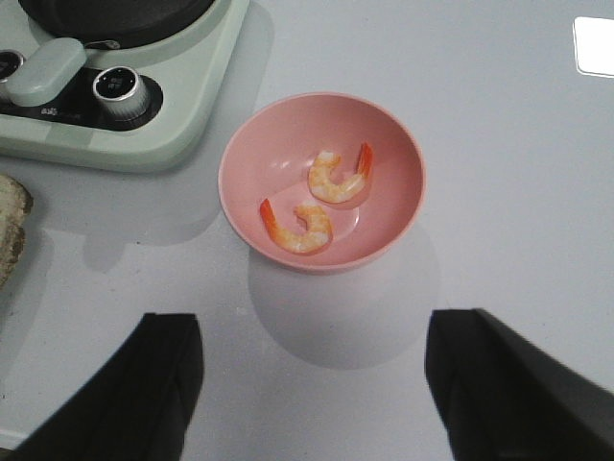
depth reading for the shrimp located at (318, 223): 34 cm
lens-to-pink bowl located at (394, 172) distance: 33 cm
viewer distance to the surface at (586, 275): 33 cm
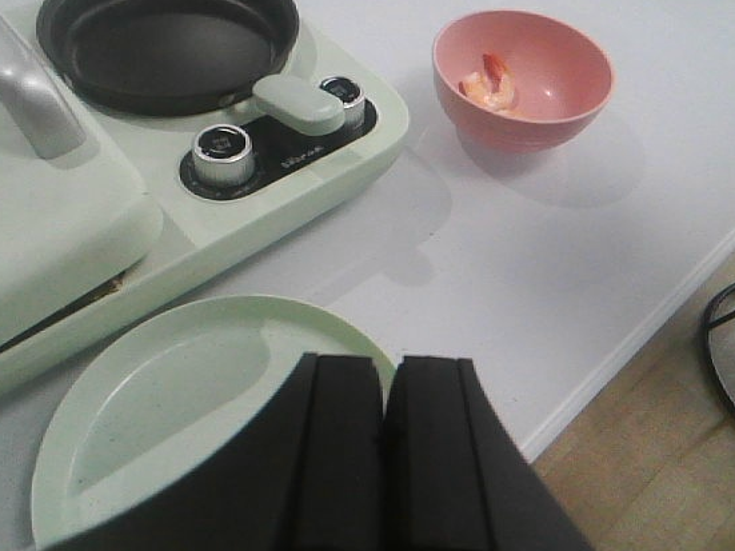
depth reading for the empty green plate located at (188, 391): 36 cm
lens-to-surface at (491, 304) distance: 42 cm
viewer distance to the surface at (279, 88): 38 cm
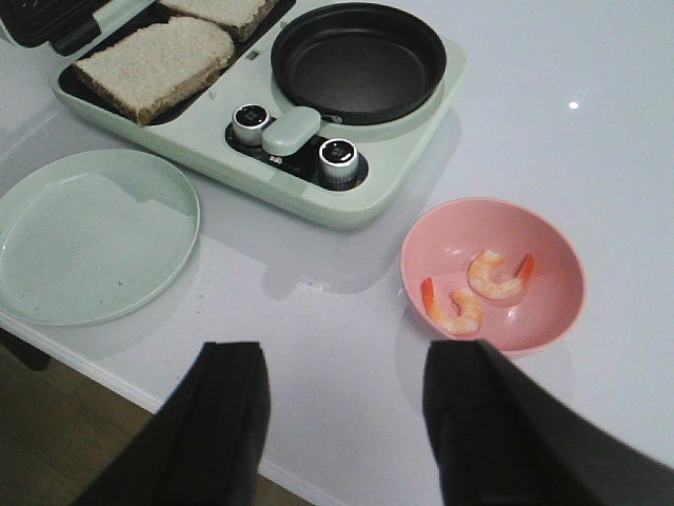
depth reading for the shrimp located at (478, 283): 43 cm
lens-to-surface at (314, 237) distance: 47 cm
viewer distance to the pink bowl located at (557, 306): 39 cm
